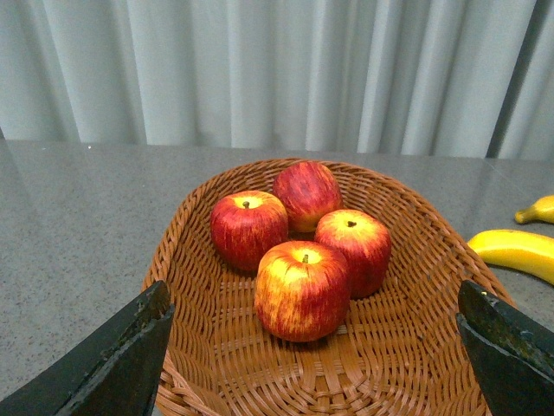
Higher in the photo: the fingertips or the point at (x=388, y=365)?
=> The fingertips.
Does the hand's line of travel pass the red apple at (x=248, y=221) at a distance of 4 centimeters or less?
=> No.
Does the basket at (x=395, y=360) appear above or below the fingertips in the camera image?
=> Below.
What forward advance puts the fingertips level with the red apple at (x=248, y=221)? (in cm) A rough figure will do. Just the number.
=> 17
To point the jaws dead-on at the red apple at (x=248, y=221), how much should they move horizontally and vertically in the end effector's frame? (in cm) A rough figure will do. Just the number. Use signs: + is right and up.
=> -3, -8
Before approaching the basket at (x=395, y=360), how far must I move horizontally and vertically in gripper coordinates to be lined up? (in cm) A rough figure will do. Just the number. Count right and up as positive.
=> +8, -14
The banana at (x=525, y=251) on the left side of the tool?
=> No.
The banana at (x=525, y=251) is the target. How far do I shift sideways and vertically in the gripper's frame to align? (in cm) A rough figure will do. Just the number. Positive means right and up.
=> +24, -13
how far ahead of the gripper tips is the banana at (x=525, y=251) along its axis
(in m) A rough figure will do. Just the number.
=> 0.20
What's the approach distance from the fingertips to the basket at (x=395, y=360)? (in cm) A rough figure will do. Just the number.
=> 8
